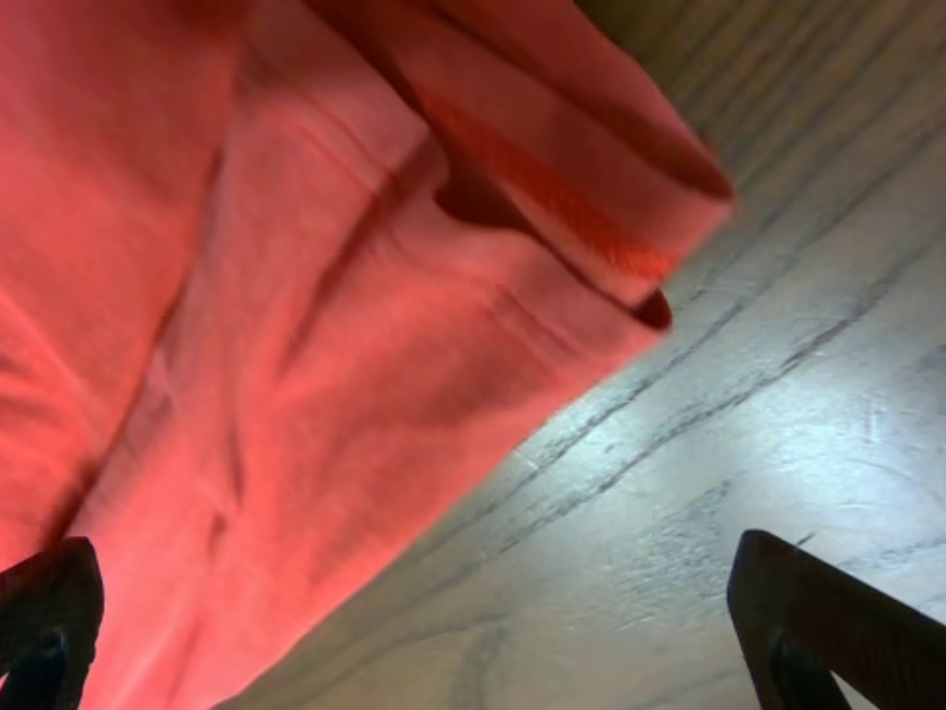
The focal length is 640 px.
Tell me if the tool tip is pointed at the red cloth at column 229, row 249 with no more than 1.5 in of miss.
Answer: no
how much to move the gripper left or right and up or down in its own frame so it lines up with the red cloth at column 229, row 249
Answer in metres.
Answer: 0.042 to the left, 0.031 up
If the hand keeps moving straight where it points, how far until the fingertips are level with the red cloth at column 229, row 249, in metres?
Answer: 0.073
